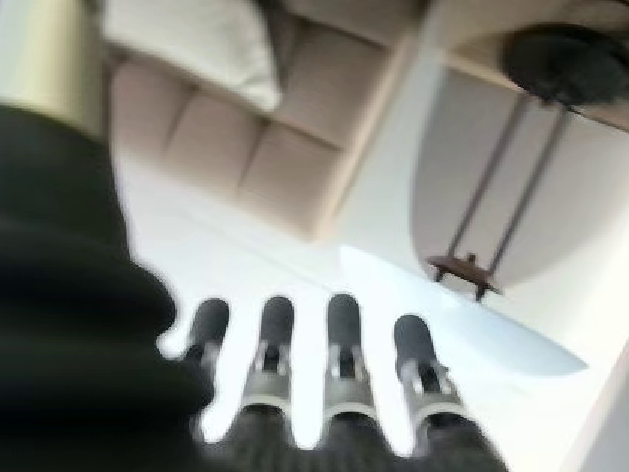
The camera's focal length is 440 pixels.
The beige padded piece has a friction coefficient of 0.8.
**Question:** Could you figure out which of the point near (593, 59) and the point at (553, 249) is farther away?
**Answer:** point at (553, 249)

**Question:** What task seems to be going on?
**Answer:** Unclear; no object is visibly being grasped.

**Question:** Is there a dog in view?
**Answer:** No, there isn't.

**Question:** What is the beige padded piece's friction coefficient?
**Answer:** 0.8

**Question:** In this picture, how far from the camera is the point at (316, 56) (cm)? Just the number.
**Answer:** 87.5

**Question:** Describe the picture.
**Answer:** A blurry, tilted wrist-camera view shows a robot hand with dark fingers over a pale surface, with a tufted beige seat or panel and a dark round object with two rods behind it.

